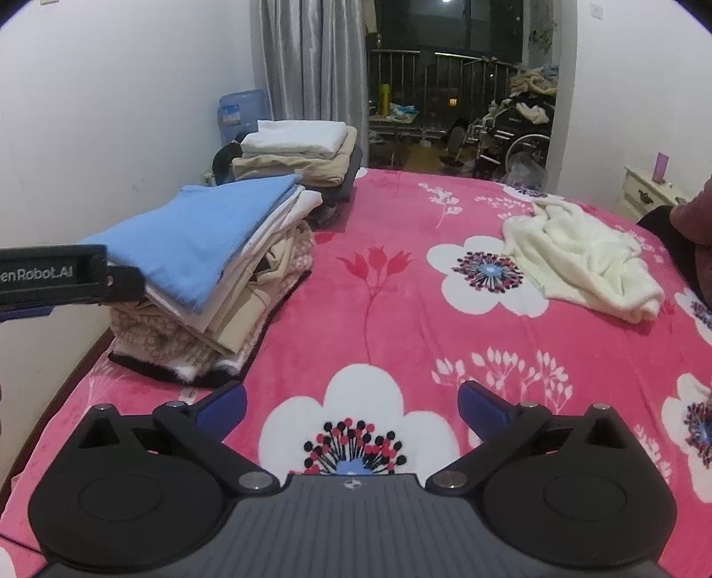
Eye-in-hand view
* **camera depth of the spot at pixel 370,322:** 446 mm
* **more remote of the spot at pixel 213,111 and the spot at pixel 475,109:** The spot at pixel 475,109
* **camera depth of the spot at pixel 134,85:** 857 mm
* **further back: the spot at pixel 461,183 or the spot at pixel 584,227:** The spot at pixel 461,183
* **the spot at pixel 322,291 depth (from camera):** 501 mm
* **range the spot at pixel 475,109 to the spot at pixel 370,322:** 3105 mm
